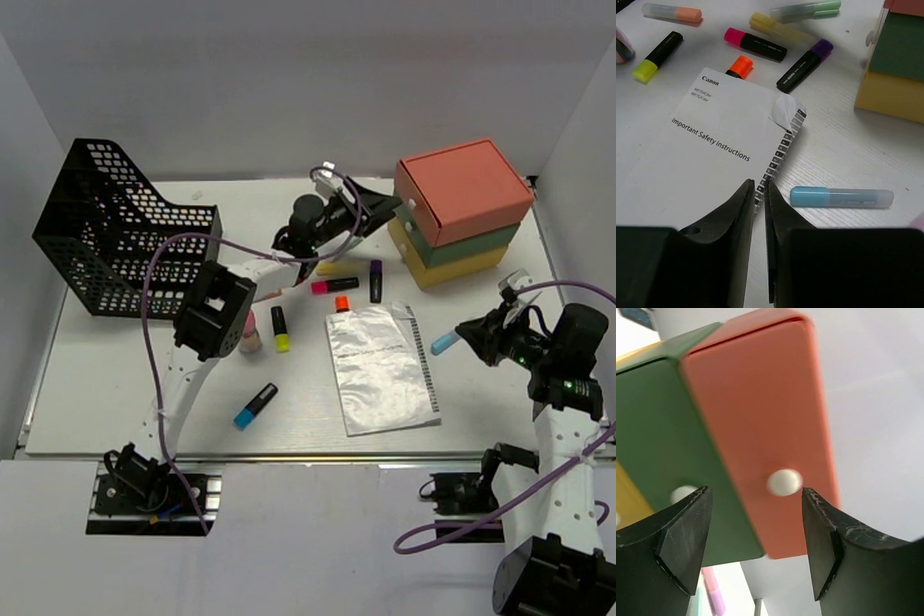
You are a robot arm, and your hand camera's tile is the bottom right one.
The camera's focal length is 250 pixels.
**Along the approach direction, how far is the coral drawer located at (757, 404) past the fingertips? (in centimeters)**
~4.6 cm

